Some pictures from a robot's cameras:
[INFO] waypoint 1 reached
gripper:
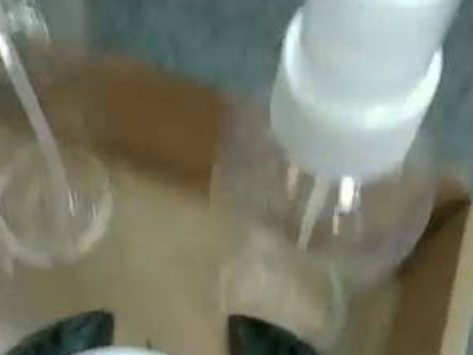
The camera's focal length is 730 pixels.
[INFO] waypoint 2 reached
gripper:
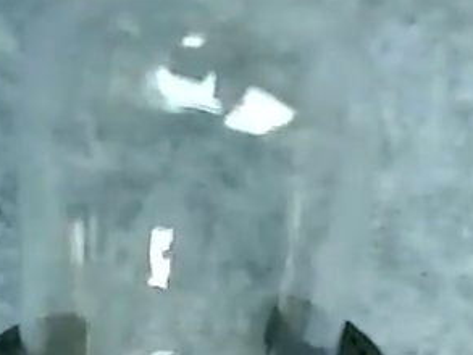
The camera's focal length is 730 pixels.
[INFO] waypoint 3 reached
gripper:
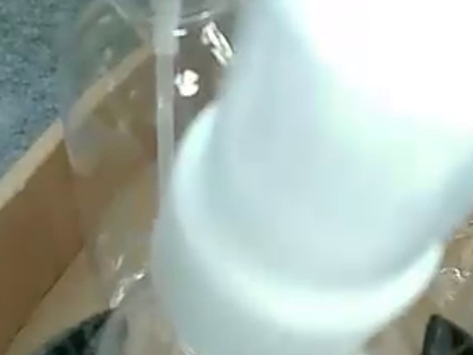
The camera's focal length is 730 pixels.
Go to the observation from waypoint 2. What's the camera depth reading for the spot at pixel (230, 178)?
102 millimeters
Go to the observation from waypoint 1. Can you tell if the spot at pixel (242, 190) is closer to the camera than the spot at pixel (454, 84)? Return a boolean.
true
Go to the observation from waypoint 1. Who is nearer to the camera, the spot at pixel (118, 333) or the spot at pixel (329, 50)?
the spot at pixel (329, 50)
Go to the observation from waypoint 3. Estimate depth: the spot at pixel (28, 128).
237 millimeters
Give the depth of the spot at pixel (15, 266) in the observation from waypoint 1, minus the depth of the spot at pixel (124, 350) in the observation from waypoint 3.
110 millimeters
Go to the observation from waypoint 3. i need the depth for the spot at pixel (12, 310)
166 millimeters
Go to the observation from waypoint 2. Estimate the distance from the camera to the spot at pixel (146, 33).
94 millimeters
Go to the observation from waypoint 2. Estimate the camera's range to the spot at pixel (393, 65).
101 millimeters
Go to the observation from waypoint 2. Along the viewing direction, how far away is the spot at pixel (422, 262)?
114 millimeters
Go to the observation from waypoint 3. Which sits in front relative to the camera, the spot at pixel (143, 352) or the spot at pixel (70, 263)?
the spot at pixel (143, 352)
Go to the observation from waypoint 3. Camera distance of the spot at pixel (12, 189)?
156 millimeters
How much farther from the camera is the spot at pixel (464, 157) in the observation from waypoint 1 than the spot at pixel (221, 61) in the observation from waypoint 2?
137 millimeters
